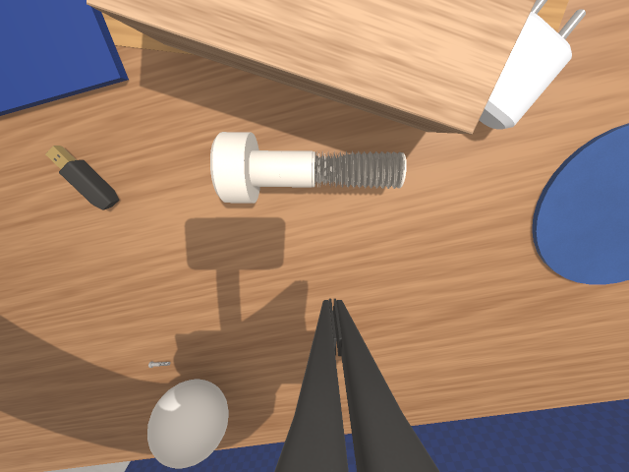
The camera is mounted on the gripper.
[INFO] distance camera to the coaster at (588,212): 17.5 cm
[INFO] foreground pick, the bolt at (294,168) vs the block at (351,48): the block
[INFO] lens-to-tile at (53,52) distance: 14.9 cm
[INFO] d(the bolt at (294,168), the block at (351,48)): 5.9 cm
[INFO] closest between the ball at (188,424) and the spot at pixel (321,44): the spot at pixel (321,44)
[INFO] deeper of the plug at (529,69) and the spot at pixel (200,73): the spot at pixel (200,73)
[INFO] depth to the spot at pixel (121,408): 25.6 cm
